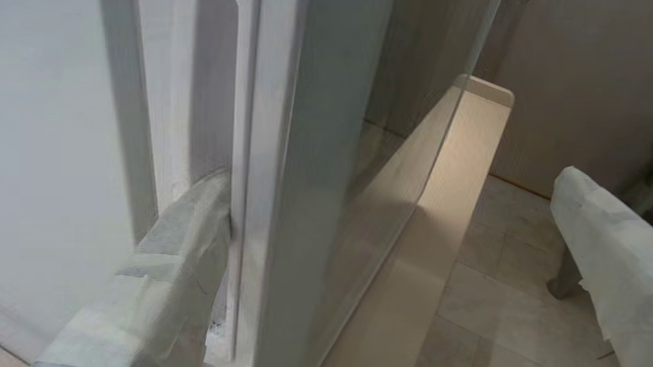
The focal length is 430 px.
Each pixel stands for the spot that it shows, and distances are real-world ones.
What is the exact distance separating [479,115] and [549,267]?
121.6 centimetres

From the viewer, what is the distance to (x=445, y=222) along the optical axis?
534mm

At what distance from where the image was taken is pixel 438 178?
0.612 metres

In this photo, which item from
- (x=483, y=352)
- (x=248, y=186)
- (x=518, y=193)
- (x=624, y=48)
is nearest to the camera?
(x=248, y=186)

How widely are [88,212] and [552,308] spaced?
1.755 meters

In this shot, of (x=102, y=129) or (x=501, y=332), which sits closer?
(x=102, y=129)

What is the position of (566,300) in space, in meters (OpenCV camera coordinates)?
(0.954, 0.464, 1.618)

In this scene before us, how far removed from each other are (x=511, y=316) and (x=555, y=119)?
0.878 m

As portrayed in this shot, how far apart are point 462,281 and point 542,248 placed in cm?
52.4

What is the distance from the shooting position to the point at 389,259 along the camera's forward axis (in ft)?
1.514

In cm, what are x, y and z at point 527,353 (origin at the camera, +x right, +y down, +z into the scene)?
(68.3, 57.9, 138.8)

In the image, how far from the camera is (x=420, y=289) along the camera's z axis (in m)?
0.438

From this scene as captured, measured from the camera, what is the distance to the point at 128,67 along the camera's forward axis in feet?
0.407

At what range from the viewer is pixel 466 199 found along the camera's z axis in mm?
587

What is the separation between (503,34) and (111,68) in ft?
6.351

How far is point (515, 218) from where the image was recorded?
6.312ft

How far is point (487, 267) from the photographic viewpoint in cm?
164.6

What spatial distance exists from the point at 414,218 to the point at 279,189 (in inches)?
16.57

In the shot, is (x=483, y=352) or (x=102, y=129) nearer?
(x=102, y=129)

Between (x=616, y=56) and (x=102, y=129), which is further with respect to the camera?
(x=616, y=56)

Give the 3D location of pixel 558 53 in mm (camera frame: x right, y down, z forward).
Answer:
(936, -525, 1701)

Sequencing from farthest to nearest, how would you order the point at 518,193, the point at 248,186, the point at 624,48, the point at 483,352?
the point at 518,193, the point at 624,48, the point at 483,352, the point at 248,186

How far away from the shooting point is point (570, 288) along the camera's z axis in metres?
1.547
